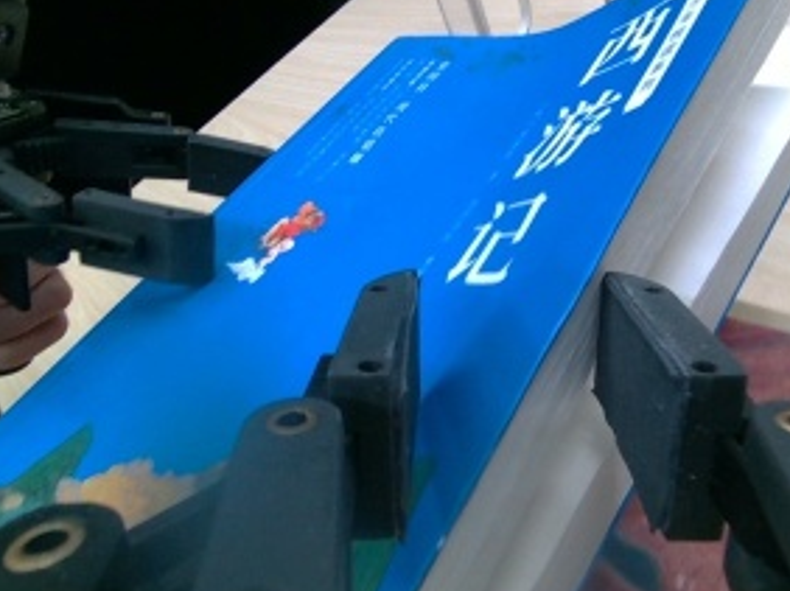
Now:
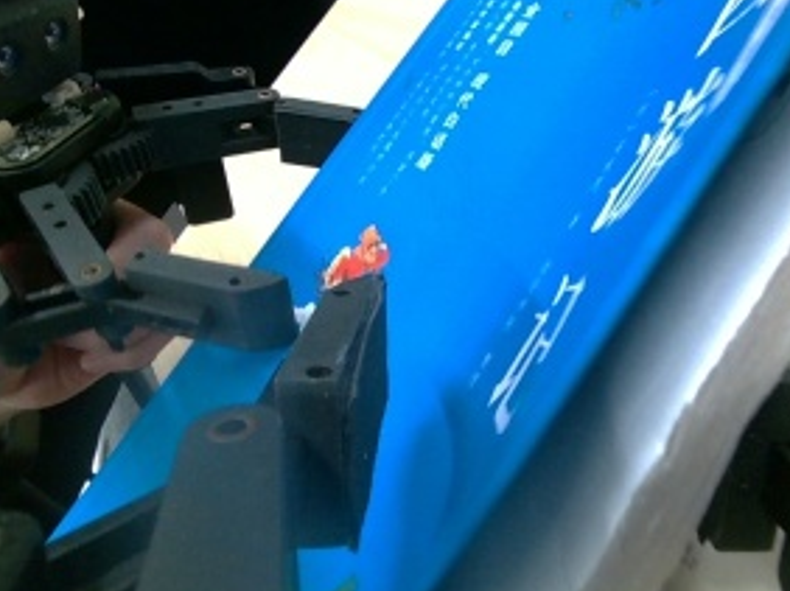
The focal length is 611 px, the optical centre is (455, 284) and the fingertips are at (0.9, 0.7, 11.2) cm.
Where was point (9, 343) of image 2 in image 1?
out of view
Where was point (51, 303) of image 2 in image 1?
out of view
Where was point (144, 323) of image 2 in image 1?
[81, 247]
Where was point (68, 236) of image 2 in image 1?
[11, 179]
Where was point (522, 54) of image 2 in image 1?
[437, 90]
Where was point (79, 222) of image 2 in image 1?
[18, 172]
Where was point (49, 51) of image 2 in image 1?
out of view
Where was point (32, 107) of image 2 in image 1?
out of view
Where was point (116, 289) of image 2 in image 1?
[61, 216]
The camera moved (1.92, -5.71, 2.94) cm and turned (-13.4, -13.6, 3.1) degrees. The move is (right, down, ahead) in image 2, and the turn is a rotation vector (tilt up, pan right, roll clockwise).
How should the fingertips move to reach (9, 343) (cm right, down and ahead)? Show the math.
Match in image 1: out of view, so can't triangulate
Depth by eye ≈ 14.9 cm
Right of the camera = (x − centre x) × depth ÷ focal length = (9 − 455) × 14.9 ÷ 611 = -10.9 cm
Down from the camera = (y − centre y) × depth ÷ focal length = (343 − 284) × 14.9 ÷ 611 = 1.4 cm
Offset = (right, down, depth) − fingertips = (-10.9, 1.4, 14.9) − (0.9, 0.7, 11.2) = (-11.8, 0.7, 3.7) cm
Would closing now pinch that exact spot? no
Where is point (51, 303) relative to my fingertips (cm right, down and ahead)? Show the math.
Match in image 1: out of view, so can't triangulate
Depth by eye ≈ 15.1 cm
Right of the camera = (x − centre x) × depth ÷ focal length = (51 − 455) × 15.1 ÷ 611 = -10.0 cm
Down from the camera = (y − centre y) × depth ÷ focal length = (303 − 284) × 15.1 ÷ 611 = 0.5 cm
Offset = (right, down, depth) − fingertips = (-10.0, 0.5, 15.1) − (0.9, 0.7, 11.2) = (-10.9, -0.2, 3.9) cm
Would closing now pinch that exact spot? no
